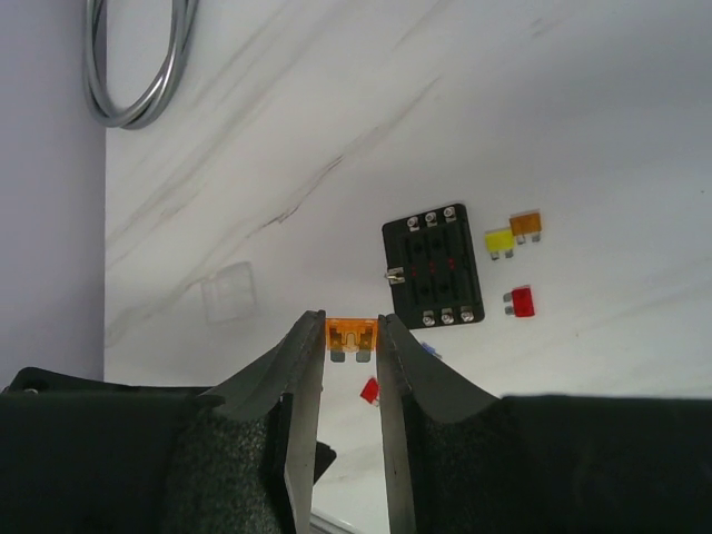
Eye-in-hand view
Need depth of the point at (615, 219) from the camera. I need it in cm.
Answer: 26 cm, roughly.
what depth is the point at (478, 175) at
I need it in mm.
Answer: Close to 305 mm.
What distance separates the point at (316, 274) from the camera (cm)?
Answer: The depth is 40 cm.
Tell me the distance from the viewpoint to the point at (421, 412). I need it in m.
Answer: The camera is 0.07 m from the point at (421, 412).
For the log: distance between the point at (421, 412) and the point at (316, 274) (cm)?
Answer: ~33 cm
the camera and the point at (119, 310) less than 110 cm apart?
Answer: Yes.
